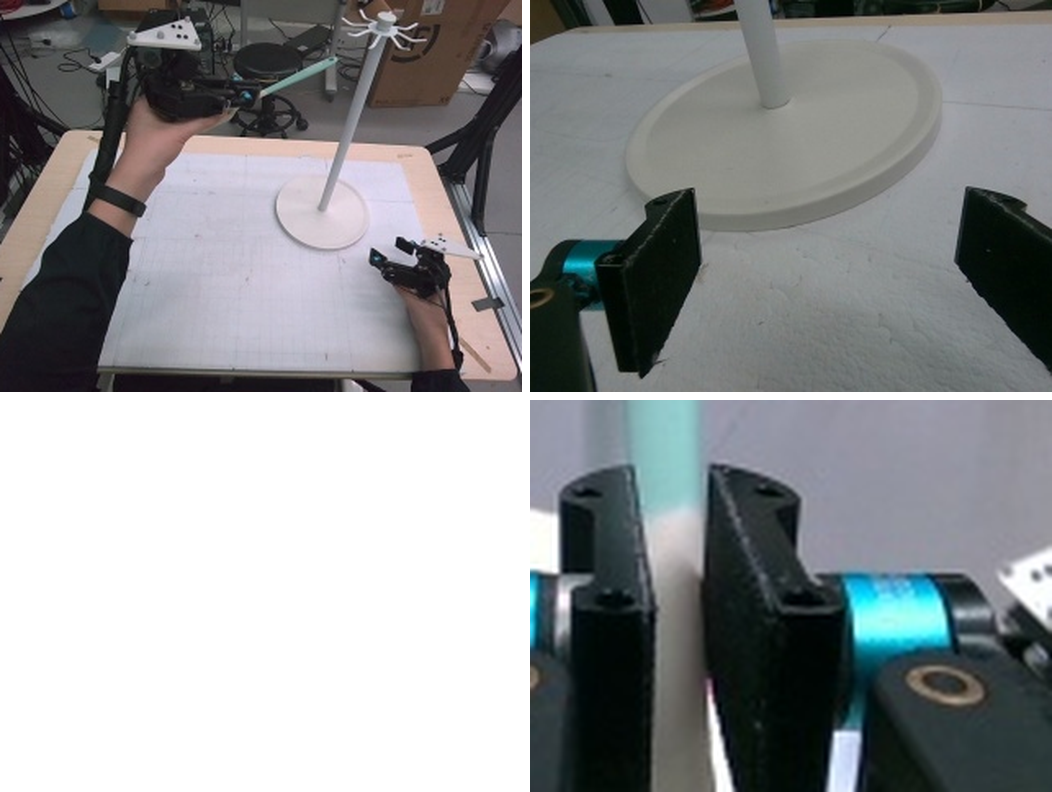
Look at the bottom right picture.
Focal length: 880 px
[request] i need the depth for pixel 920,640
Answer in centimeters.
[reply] Approximately 8.7 centimeters
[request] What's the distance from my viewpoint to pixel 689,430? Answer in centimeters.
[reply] Approximately 11.0 centimeters
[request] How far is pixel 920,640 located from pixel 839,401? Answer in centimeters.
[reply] Approximately 230.1 centimeters
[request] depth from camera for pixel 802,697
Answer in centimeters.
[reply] Approximately 8.3 centimeters
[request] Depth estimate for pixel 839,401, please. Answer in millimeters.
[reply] Approximately 2329 millimeters
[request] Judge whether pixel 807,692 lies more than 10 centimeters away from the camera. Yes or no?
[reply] No
